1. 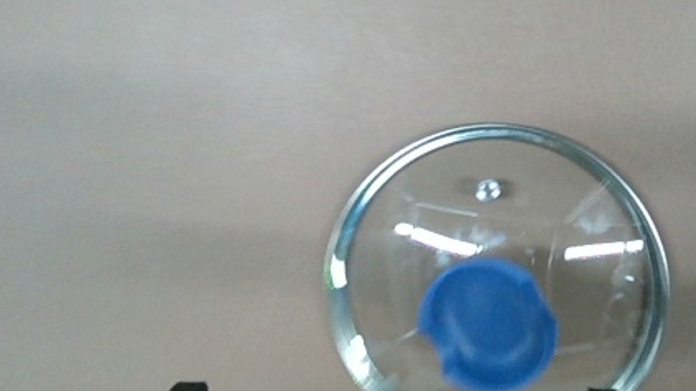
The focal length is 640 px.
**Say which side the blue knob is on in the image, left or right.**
right

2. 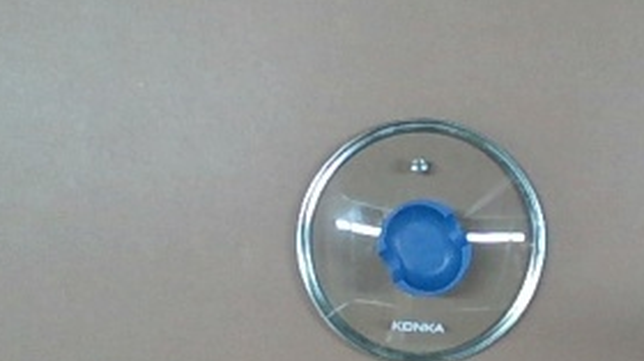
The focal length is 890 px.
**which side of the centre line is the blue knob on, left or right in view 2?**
right

